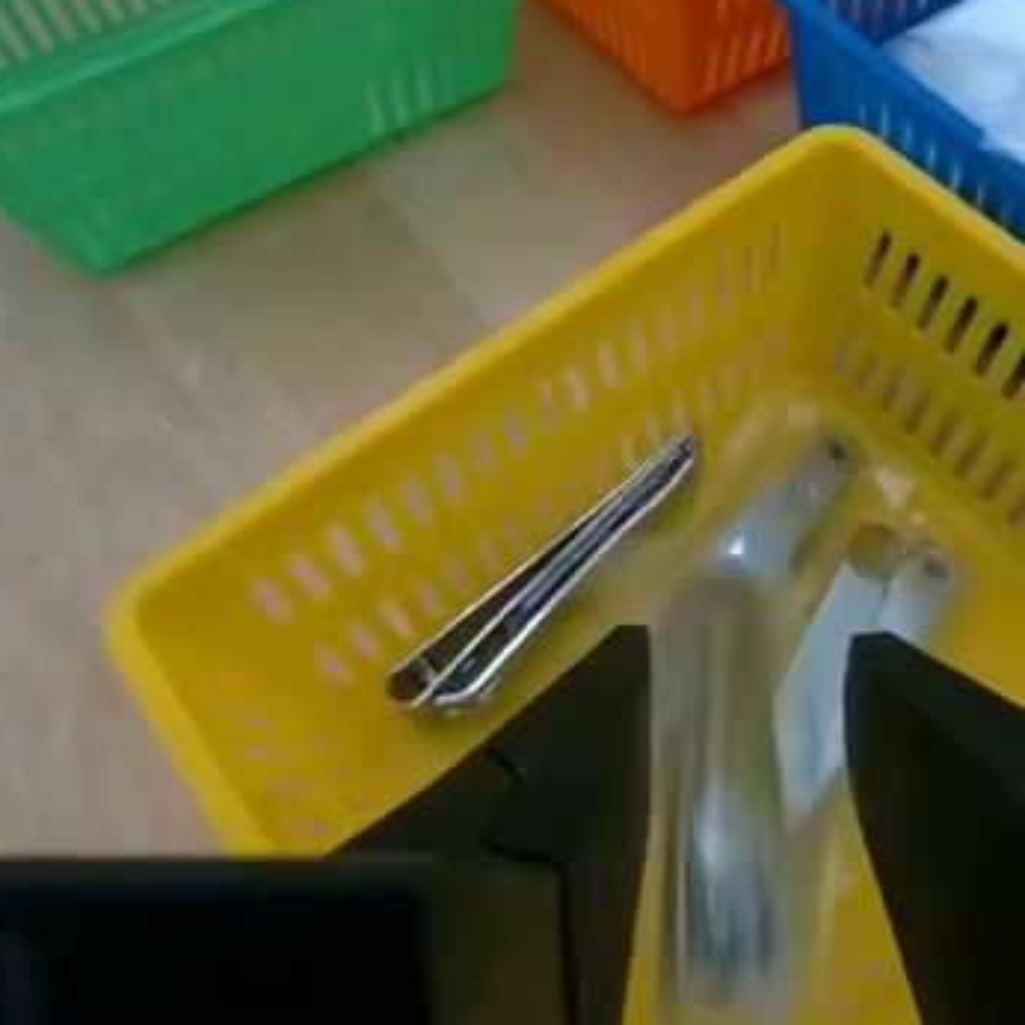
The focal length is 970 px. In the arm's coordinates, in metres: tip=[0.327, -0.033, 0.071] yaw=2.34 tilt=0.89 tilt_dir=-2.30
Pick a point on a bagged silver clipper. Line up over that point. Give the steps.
Bagged silver clipper: pixel (742, 718)
Going straight down, the gripper lands at: (740, 803)
Gap right in the image: about 0.000 m
Gap up in the image: about 0.015 m
Image right, in the arm's axes = (cos(yaw), sin(yaw)) = (cos(2.34), sin(2.34)) = (-0.696, 0.718)
Image up, in the arm's axes = (-sin(yaw), cos(yaw)) = (-0.718, -0.696)
Move = gap right * image right + gap up * image up = 0.000 * (-0.696, 0.718) + 0.015 * (-0.718, -0.696) = (-0.011, -0.010) m
Goal = tip + move = (0.327, -0.033) + (-0.011, -0.010) = (0.316, -0.043) m
Length of the move = sqrt((-0.011)^2 + (-0.010)^2) = 0.015 m
Lined up already (within 0.02 m)? 0.015 < 0.02, so yes
